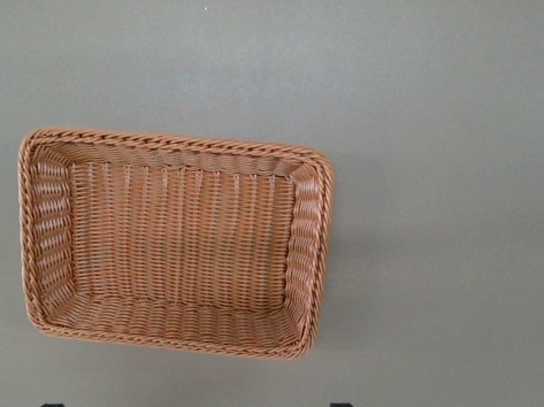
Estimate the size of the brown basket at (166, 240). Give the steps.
Actual size ≈ 32.9 cm
Edges: (22, 230), (324, 255)
Size in pixels = √((324 - 22)² + (255 - 230)²) = 303 px
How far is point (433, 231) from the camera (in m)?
0.535
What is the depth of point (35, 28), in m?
0.504
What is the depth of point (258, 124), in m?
0.515
